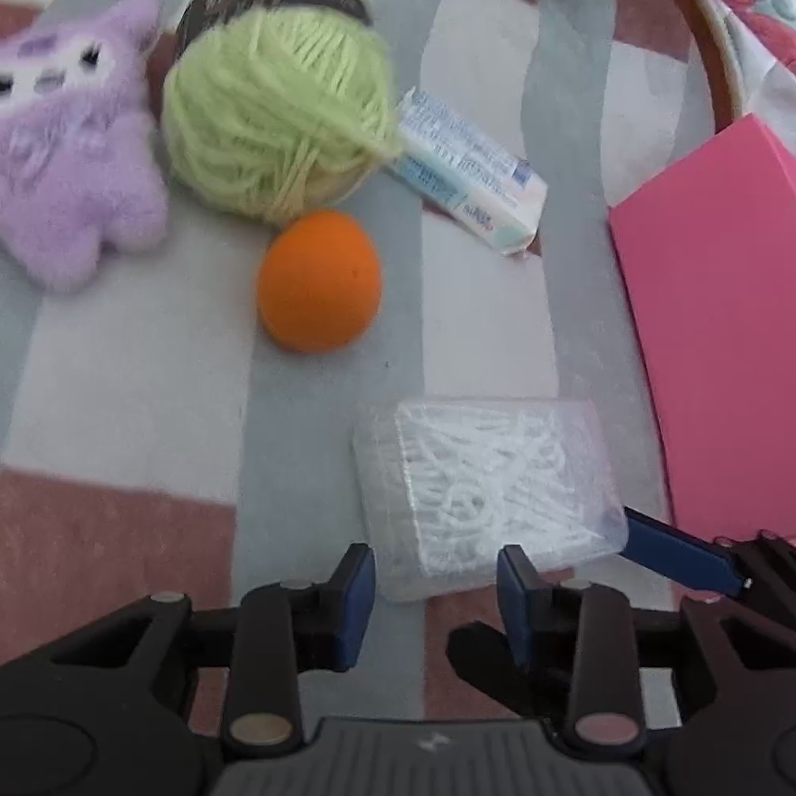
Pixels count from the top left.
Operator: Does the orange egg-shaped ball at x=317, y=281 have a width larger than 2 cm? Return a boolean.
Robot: True
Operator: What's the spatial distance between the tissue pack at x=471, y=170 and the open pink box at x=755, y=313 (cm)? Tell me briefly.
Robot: I get 14.3 cm.
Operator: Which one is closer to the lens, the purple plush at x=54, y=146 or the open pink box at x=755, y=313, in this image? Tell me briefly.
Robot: It's the purple plush.
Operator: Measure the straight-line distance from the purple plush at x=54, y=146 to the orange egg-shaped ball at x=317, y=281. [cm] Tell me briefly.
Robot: Straight line: 9.2 cm.
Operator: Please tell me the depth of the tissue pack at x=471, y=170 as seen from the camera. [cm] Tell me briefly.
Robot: Estimated at 24.1 cm.
